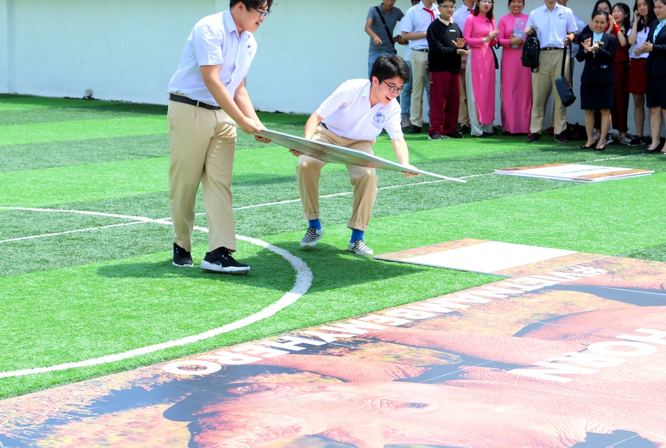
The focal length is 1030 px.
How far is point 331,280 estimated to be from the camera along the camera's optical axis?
651 cm

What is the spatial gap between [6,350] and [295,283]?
1992mm

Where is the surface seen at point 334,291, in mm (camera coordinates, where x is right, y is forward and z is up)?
(10, 6224, -407)

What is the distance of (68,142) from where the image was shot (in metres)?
14.4

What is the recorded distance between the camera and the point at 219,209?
259 inches

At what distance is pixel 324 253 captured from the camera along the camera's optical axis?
7350 millimetres

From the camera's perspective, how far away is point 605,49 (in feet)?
44.2

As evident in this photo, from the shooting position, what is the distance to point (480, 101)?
15.6 meters

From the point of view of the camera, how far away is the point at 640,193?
9.94 metres

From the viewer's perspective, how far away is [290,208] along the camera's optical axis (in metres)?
9.22

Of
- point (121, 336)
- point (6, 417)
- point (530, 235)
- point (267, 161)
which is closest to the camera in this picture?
point (6, 417)

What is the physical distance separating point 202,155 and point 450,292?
1793 mm

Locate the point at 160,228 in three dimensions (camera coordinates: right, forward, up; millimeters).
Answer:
(-1384, 8232, -37)

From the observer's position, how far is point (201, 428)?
4005 mm

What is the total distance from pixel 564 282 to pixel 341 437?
2.95m

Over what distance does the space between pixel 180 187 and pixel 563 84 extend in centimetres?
863

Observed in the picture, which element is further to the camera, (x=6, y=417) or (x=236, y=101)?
(x=236, y=101)

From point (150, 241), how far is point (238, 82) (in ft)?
5.50

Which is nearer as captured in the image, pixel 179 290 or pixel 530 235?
pixel 179 290

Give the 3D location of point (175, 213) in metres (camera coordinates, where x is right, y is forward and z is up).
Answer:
(-1.04, 6.77, 0.07)

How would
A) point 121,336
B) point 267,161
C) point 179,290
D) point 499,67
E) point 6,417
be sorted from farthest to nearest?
point 499,67 → point 267,161 → point 179,290 → point 121,336 → point 6,417

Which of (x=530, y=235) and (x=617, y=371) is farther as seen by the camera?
(x=530, y=235)

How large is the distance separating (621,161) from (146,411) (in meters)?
9.49
